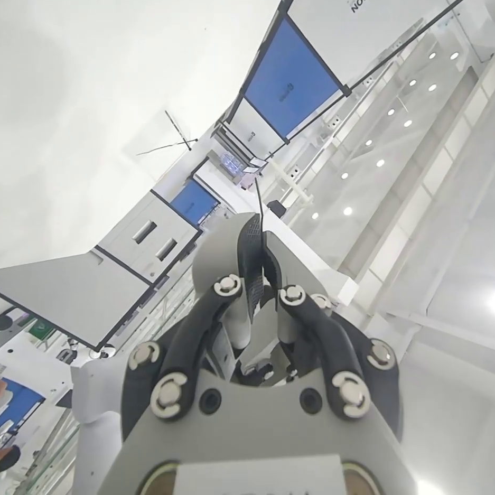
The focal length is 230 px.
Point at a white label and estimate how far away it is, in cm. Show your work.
Location: (308, 474)
Endpoints: (177, 474), (342, 474)
Size in pixels = 342 − 177 = 165 px
Real size ≈ 3.6 cm
Depth = focal length × real size ÷ size in pixels = 230 × 3.6 ÷ 165 = 5.0 cm
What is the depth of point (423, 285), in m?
4.41
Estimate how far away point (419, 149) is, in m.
5.05
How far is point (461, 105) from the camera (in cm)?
517.5
